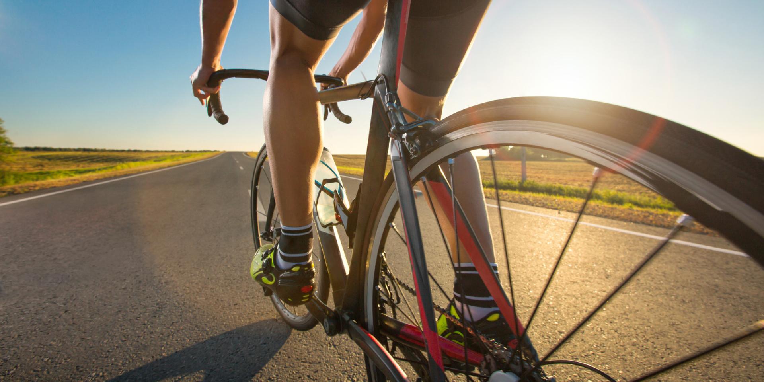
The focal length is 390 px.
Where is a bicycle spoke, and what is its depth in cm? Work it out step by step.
Pixel: (506, 258)
Edge pixels: (491, 149), (522, 369)
Apparent span = sqrt((522 - 491)**2 + (369 - 149)**2) = 222 px
Real span ~ 30.4 cm
Distance = focal length * real span / apparent span = 390 * 30.4 / 222 = 53.4 cm
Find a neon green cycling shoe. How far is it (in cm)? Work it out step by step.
Pixel: (485, 328)
Edge pixels: (437, 322), (533, 344)
Apparent span = sqrt((533 - 437)**2 + (344 - 322)**2) = 98 px
Real span ~ 15.2 cm
Distance = focal length * real span / apparent span = 390 * 15.2 / 98 = 60.5 cm
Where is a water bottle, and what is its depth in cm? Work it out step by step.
Pixel: (329, 186)
Edge pixels: (325, 148), (328, 224)
Apparent span = sqrt((328 - 325)**2 + (224 - 148)**2) = 76 px
Real span ~ 17.0 cm
Distance = focal length * real span / apparent span = 390 * 17.0 / 76 = 87.2 cm
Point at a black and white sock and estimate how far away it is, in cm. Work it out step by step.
Pixel: (472, 293)
Edge pixels: (464, 263), (480, 318)
Apparent span = sqrt((480 - 464)**2 + (318 - 263)**2) = 57 px
Real span ~ 9.3 cm
Distance = focal length * real span / apparent span = 390 * 9.3 / 57 = 63.6 cm
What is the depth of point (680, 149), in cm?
35.5
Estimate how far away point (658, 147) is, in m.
0.364
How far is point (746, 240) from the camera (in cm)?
34.4
